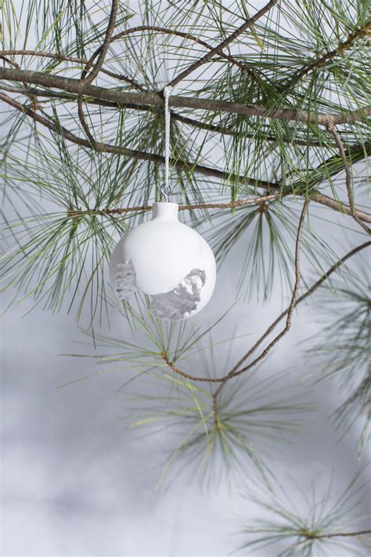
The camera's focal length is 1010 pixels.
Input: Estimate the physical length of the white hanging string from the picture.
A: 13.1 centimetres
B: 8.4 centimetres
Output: B
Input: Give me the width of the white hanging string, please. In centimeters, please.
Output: 0.3 centimetres
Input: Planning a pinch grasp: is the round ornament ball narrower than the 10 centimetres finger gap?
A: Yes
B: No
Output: A
